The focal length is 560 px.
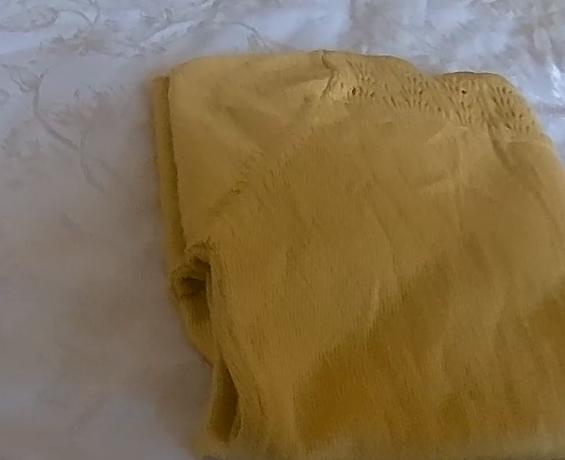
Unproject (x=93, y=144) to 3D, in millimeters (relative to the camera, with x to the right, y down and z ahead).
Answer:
(-98, -48, 283)

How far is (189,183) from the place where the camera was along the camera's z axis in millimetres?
238

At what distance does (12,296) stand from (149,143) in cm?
11.2

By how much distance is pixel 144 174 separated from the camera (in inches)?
10.63

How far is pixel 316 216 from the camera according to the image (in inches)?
9.17

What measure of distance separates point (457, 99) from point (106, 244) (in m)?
0.209

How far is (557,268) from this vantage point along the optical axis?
9.18 inches

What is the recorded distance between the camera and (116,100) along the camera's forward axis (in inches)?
12.19

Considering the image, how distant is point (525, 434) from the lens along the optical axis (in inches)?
7.27

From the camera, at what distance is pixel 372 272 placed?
22.2cm

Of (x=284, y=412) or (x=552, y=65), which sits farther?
(x=552, y=65)

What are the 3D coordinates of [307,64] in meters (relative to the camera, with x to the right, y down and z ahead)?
(0.017, -0.096, 0.313)

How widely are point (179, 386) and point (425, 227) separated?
4.94 inches

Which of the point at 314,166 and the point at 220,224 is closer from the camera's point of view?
the point at 220,224

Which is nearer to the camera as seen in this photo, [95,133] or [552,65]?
[95,133]

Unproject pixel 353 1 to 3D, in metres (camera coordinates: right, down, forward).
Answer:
(0.065, -0.193, 0.439)

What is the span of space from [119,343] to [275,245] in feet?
0.238

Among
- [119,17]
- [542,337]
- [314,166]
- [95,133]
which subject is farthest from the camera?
[119,17]

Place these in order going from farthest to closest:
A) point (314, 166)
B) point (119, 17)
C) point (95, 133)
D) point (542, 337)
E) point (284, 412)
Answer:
1. point (119, 17)
2. point (95, 133)
3. point (314, 166)
4. point (542, 337)
5. point (284, 412)

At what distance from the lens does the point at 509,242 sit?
239mm

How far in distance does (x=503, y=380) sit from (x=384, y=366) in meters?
0.050

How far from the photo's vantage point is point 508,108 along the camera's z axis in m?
0.306

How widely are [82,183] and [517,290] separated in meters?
0.209
